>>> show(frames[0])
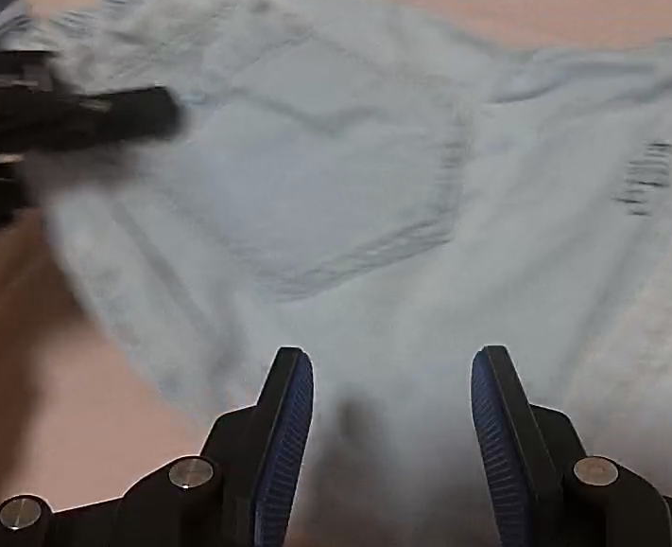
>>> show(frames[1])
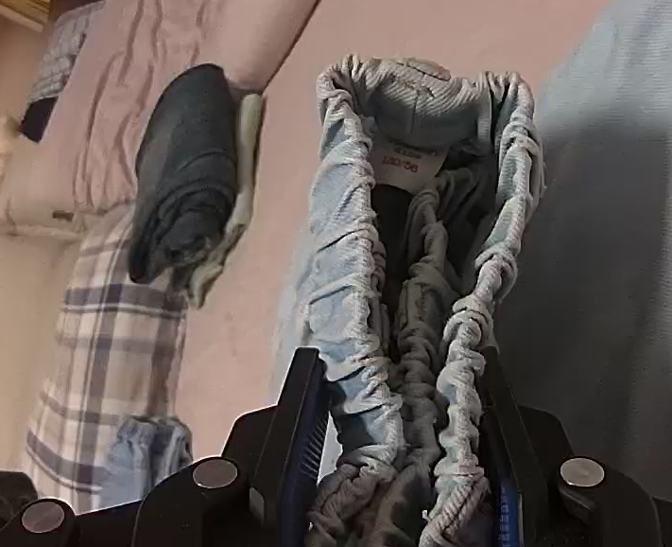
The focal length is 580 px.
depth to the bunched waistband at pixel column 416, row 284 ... 12.0 centimetres
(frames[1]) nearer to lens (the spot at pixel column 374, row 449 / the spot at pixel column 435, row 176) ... the spot at pixel column 374, row 449
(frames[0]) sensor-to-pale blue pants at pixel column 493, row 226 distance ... 18.2 centimetres
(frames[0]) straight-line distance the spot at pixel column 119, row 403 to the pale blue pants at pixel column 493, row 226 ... 14.0 centimetres
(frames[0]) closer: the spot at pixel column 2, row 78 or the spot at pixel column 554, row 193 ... the spot at pixel column 2, row 78
